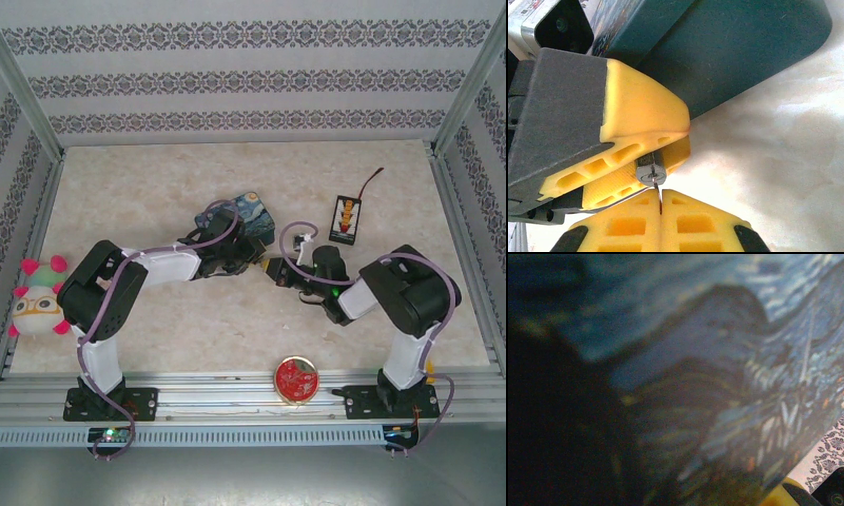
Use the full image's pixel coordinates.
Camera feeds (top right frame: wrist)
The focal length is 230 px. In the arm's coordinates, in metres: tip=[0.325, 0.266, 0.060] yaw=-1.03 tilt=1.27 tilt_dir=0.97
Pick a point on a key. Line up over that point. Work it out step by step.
Key: at (658, 197)
Spot straight below the gripper: (660, 201)
Gap right in the image ≈ 0.010 m
Gap up in the image ≈ -0.001 m
Image right, in the arm's axes = (cos(yaw), sin(yaw)) = (cos(-1.03), sin(-1.03)) = (0.515, -0.857)
Image up, in the arm's axes = (-sin(yaw), cos(yaw)) = (0.857, 0.515)
Move = gap right · image right + gap up · image up = 0.010 · (0.515, -0.857) + (-0.001) · (0.857, 0.515) = (0.004, -0.009) m
Target = tip + move = (0.325, 0.266) + (0.004, -0.009) = (0.329, 0.257) m
Length of the move = √(0.004² + (-0.009)²) = 0.010 m
Lined up before moving (within 0.02 m)? 0.010 < 0.02, so yes
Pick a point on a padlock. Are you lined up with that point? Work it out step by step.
Padlock: at (651, 174)
Spot straight below the gripper: (660, 201)
Gap right in the image ≈ -0.003 m
Gap up in the image ≈ 0.012 m
Image right, in the arm's axes = (cos(yaw), sin(yaw)) = (cos(-1.03), sin(-1.03)) = (0.515, -0.857)
Image up, in the arm's axes = (-sin(yaw), cos(yaw)) = (0.857, 0.515)
Move = gap right · image right + gap up · image up = -0.003 · (0.515, -0.857) + 0.012 · (0.857, 0.515) = (0.009, 0.009) m
Target = tip + move = (0.325, 0.266) + (0.009, 0.009) = (0.334, 0.275) m
Length of the move = √(0.009² + 0.009²) = 0.013 m
Lined up (within 0.02 m)? 0.013 < 0.02, so yes
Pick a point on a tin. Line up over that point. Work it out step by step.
Tin: at (734, 38)
Spot straight below the gripper: (660, 201)
Gap right in the image ≈ 0.047 m
Gap up in the image ≈ 0.061 m
Image right, in the arm's axes = (cos(yaw), sin(yaw)) = (cos(-1.03), sin(-1.03)) = (0.515, -0.857)
Image up, in the arm's axes = (-sin(yaw), cos(yaw)) = (0.857, 0.515)
Move = gap right · image right + gap up · image up = 0.047 · (0.515, -0.857) + 0.061 · (0.857, 0.515) = (0.076, -0.009) m
Target = tip + move = (0.325, 0.266) + (0.076, -0.009) = (0.401, 0.257) m
Length of the move = √(0.076² + (-0.009)²) = 0.077 m
Lined up before moving (within 0.02 m)? 0.077 ≥ 0.02, so no
